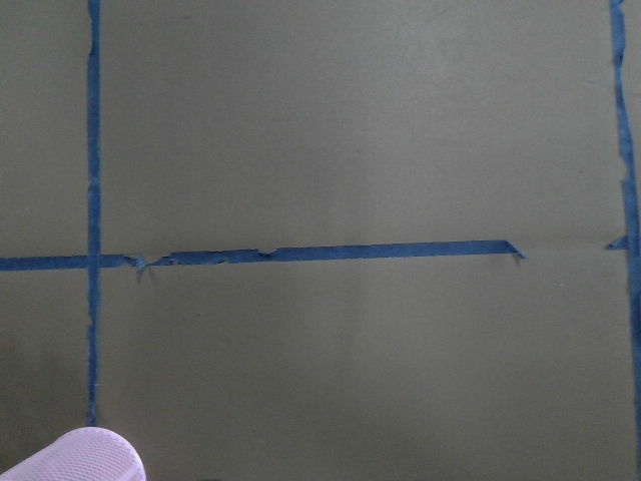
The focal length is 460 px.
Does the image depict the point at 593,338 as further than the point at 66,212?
No

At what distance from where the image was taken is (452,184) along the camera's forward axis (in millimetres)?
344

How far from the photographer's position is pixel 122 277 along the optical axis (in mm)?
351

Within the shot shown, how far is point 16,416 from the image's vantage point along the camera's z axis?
34.8 centimetres

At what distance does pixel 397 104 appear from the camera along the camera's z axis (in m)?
0.350

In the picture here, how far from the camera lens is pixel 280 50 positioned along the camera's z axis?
14.07 inches

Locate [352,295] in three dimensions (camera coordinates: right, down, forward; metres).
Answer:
(0.022, 0.041, 0.342)

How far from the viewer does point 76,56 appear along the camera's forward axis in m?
0.365

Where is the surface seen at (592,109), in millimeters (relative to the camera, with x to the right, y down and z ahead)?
(201, -96, 342)

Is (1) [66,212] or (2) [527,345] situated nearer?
(2) [527,345]

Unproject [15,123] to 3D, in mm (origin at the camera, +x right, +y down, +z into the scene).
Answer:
(-241, -91, 364)

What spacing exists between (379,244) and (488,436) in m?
0.158

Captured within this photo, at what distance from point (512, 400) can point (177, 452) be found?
246 millimetres

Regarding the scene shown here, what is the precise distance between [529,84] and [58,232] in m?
0.375

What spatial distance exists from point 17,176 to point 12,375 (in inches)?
6.00

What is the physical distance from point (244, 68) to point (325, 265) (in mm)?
164

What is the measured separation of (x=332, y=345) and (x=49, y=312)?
0.216 m

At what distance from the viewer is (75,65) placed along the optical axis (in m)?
0.365

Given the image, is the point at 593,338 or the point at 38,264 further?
the point at 38,264

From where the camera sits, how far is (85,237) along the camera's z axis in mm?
354

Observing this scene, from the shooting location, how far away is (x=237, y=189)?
352mm
